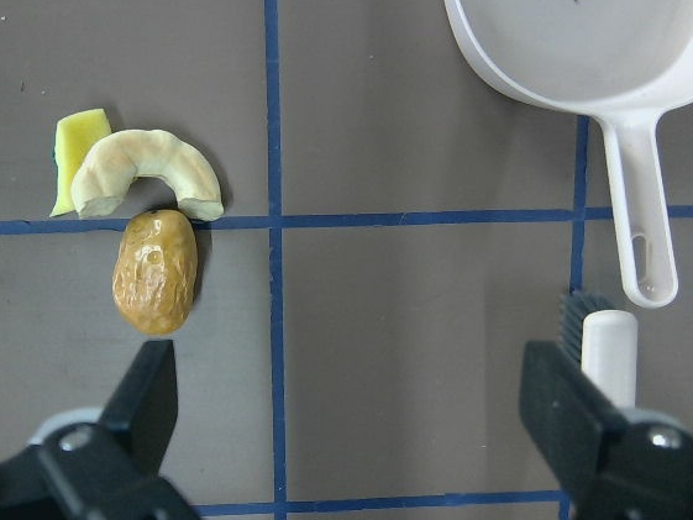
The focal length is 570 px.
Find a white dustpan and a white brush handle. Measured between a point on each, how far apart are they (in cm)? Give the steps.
White dustpan: at (571, 19), depth ≈ 44.8 cm
White brush handle: at (609, 352), depth ≈ 41.0 cm
Offset across the image ≈ 25.4 cm
Depth offset = 44.8 − 41.0 = 3.8 cm
Distance = √(offset across the image² + depth offset²) = √(25.4² + 3.8²) = 25.7 cm
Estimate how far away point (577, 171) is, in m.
0.456
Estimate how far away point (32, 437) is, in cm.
44.4
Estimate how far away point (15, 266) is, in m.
0.441
